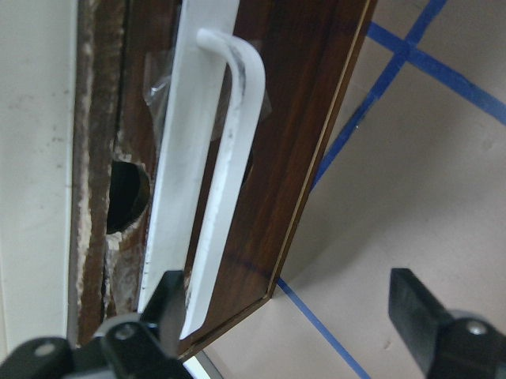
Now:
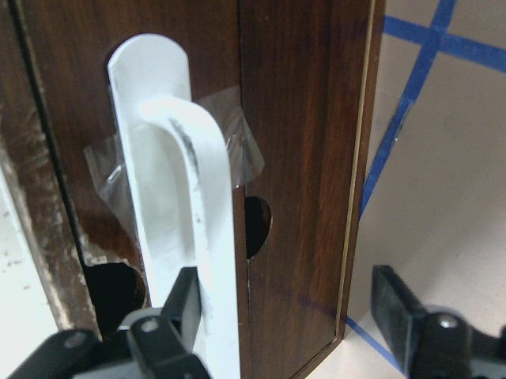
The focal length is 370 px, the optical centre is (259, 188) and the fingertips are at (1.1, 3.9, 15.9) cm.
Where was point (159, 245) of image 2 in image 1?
[175, 158]
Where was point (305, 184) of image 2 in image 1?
[282, 146]
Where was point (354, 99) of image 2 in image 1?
[333, 83]
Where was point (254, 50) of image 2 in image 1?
[279, 15]
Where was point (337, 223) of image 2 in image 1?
[294, 190]
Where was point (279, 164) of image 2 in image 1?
[269, 121]
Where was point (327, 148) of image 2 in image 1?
[305, 119]
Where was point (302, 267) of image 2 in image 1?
[260, 220]
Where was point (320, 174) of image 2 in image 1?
[294, 141]
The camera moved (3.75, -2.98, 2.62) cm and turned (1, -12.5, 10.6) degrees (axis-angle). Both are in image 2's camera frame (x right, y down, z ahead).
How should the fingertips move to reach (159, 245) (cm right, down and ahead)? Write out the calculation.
Match in image 1: (175, 158)
Lens distortion: small
With the camera's turn undone = (175, 158) rotated by (-1, 12.5, -10.6) degrees = (253, 173)
Parallax in x = 253 - 159 = 94 px
Pixels from centre = 253 - 259 = -6 px
Depth = (focal length * move right - pixels from centre * move ahead) / parallax = (370 * 3.75 - (-6) * 2.62) / 94 = (1387.5 - (-15.72)) / 94 = 1403.22 / 94 = 14.9 cm
Right of the camera = (x - centre x) * depth / focal length = (159 - 259) * 14.9 / 370 = -4.0 cm
Down from the camera = (y - centre y) * depth / focal length = (245 - 188) * 14.9 / 370 = 2.3 cm
From the fingertips = (right, down, depth) - fingertips = (-4.0, 2.3, 14.9) - (1.1, 3.9, 15.9) = (-5.1, -1.6, -1.0) cm
Would closing now pinch that exact spot? no
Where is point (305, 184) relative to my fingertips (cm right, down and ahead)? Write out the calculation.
Match in image 1: (282, 146)
Lens distortion: small
With the camera's turn undone = (282, 146) rotated by (-1, 12.5, -10.6) degrees = (357, 140)
Parallax in x = 357 - 305 = 52 px
Pixels from centre = 357 - 259 = 98 px
Depth = (focal length * move right - pixels from centre * move ahead) / parallax = (370 * 3.75 - 98 * 2.62) / 52 = (1387.5 - 256.76) / 52 = 1130.74 / 52 = 21.7 cm
Right of the camera = (x - centre x) * depth / focal length = (305 - 259) * 21.7 / 370 = 2.7 cm
Down from the camera = (y - centre y) * depth / focal length = (184 - 188) * 21.7 / 370 = -0.2 cm
From the fingertips = (right, down, depth) - fingertips = (2.7, -0.2, 21.7) - (1.1, 3.9, 15.9) = (1.6, -4.1, 5.8) cm
Would closing now pinch that exact spot? no
